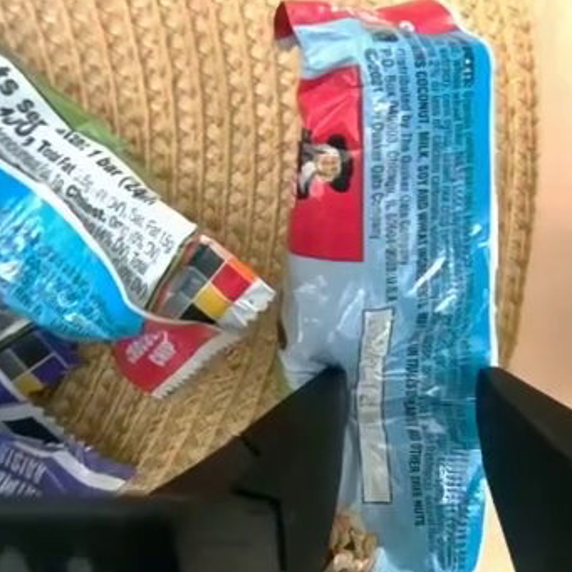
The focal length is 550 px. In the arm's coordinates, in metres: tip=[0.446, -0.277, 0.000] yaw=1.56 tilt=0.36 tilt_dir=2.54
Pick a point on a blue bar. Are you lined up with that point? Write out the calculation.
Blue bar: pixel (393, 297)
Going straight down, the gripper lands at: (413, 395)
Offset right in the picture ≈ -0.007 m
Offset up in the picture ≈ 0.020 m
Picture right, in the arm's axes = (cos(yaw), sin(yaw)) = (cos(1.56), sin(1.56)) = (0.011, 1.000)
Picture up, in the arm's axes = (-sin(yaw), cos(yaw)) = (-1.000, 0.011)
Move = offset right * picture right + offset up * picture up = -0.007 * (0.011, 1.000) + 0.020 * (-1.000, 0.011) = (-0.020, -0.007) m
New position = tip + move = (0.446, -0.277) + (-0.020, -0.007) = (0.426, -0.284) m
Length of the move = sqrt((-0.020)^2 + (-0.007)^2) = 0.021 m
Lined up (within 0.02 m)? 0.021 >= 0.02, so no
